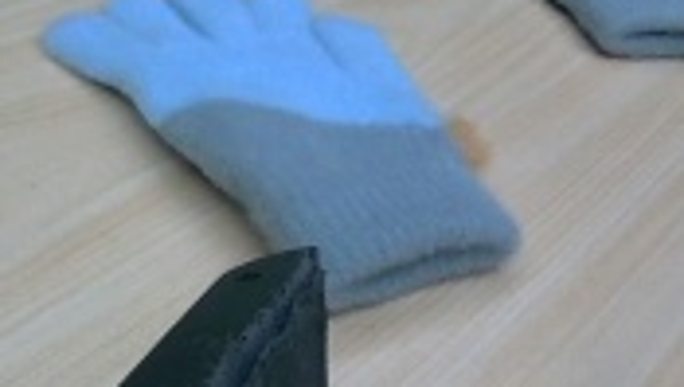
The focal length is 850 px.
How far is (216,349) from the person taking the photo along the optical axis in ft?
0.258

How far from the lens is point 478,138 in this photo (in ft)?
0.803

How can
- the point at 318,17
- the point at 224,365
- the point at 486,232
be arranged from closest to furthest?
1. the point at 224,365
2. the point at 486,232
3. the point at 318,17

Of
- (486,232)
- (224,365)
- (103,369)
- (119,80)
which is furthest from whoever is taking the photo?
(119,80)

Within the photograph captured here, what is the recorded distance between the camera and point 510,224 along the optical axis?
0.661 feet

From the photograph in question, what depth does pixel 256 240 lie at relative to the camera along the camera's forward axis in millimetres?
203

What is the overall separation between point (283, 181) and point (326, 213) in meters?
0.013

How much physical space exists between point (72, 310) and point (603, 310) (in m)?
0.118

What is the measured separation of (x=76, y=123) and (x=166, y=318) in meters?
0.067

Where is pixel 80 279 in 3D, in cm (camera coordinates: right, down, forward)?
(-5.3, 1.8, 18.8)

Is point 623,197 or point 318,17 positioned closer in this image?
point 623,197

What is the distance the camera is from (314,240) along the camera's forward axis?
183mm

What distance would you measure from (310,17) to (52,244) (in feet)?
0.357

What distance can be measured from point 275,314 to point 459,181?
126 mm

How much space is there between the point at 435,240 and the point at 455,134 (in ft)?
0.204

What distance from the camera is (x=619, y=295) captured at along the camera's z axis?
0.670ft

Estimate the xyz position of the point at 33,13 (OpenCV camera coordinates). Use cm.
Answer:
(-8.3, -4.9, 25.9)

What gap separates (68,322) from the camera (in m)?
0.180

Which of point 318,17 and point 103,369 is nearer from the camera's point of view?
point 103,369

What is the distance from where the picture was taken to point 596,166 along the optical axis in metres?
0.244

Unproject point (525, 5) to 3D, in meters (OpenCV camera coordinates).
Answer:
(0.068, -0.070, 0.313)

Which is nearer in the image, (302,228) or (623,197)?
(302,228)

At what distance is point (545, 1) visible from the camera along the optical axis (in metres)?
0.319
